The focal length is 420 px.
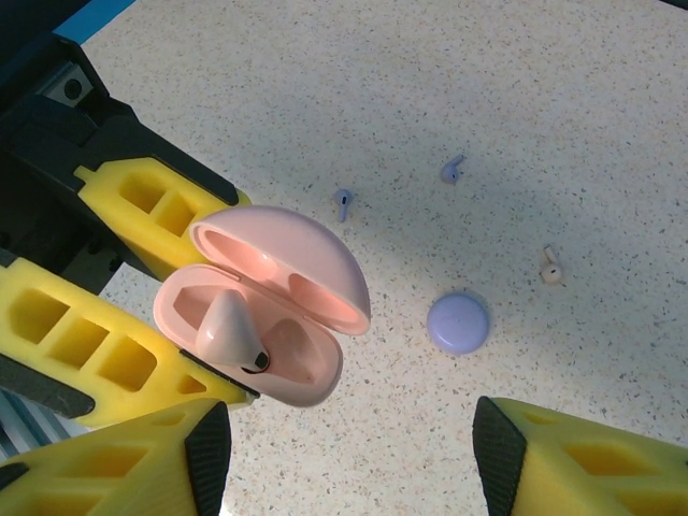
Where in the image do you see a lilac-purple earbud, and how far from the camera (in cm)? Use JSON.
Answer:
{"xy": [453, 169], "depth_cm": 39.6}

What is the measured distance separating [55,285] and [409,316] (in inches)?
11.60

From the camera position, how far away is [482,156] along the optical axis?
41.0cm

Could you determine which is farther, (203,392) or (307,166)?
(307,166)

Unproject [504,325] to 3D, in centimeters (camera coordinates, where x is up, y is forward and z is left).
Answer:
(-5.2, 34.9, -13.2)

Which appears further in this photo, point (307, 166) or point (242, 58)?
point (242, 58)

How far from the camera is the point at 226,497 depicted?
0.33m

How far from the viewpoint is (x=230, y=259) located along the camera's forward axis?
0.342ft

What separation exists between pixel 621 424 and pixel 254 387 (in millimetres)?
320

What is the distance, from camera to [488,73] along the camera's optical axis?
17.56 inches

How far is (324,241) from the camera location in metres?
0.10

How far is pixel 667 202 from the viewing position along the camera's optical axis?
0.37m

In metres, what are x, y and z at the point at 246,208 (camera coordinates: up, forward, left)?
(0.013, 0.099, 0.023)

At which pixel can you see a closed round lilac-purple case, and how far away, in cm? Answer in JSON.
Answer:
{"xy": [457, 323], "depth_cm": 33.6}

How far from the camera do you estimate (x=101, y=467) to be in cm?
7.0

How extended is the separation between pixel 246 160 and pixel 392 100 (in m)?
0.17

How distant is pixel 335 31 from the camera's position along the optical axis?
49.7cm

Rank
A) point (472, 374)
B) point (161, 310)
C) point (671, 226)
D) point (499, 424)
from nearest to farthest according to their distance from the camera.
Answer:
point (499, 424)
point (161, 310)
point (472, 374)
point (671, 226)

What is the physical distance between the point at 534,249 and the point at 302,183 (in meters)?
0.23
